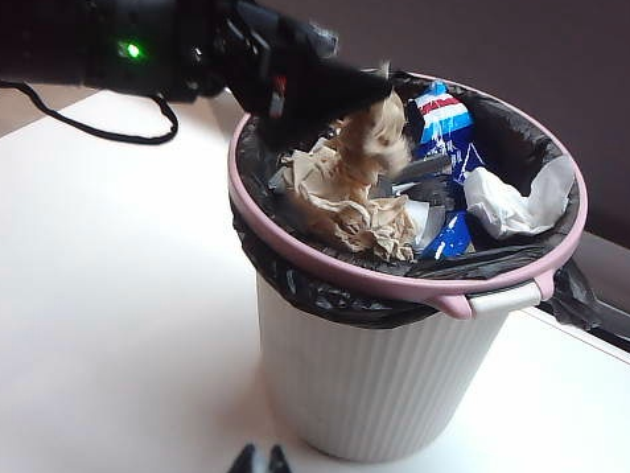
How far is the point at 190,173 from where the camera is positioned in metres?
0.818

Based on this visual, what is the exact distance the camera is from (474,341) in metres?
0.408

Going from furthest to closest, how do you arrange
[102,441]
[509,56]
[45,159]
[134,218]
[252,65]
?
[45,159] → [134,218] → [509,56] → [102,441] → [252,65]

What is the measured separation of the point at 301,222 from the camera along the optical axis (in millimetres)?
372

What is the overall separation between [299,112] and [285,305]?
0.148 m

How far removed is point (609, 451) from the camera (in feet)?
1.828

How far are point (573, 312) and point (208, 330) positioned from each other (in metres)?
0.370

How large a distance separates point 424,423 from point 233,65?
13.12 inches

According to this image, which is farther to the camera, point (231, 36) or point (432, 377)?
point (432, 377)

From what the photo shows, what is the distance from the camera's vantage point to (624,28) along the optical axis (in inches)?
23.26

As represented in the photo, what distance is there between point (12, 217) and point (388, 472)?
527 mm

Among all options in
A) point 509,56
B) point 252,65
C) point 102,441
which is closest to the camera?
point 252,65

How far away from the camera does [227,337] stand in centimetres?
61.9

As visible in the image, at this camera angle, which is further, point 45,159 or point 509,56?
point 45,159

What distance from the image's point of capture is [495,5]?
0.648m

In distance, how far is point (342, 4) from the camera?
2.464 feet

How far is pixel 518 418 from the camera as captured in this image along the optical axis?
1.888 ft

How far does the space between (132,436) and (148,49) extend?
0.369 meters

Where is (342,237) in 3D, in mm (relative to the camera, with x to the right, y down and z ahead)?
(17, 0, 358)

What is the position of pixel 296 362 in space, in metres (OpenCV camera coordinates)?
(-0.014, 0.094, 0.452)

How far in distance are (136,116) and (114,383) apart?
0.476m

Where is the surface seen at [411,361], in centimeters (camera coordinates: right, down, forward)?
(6.4, 8.3, 40.0)

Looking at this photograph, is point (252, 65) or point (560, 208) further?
point (560, 208)
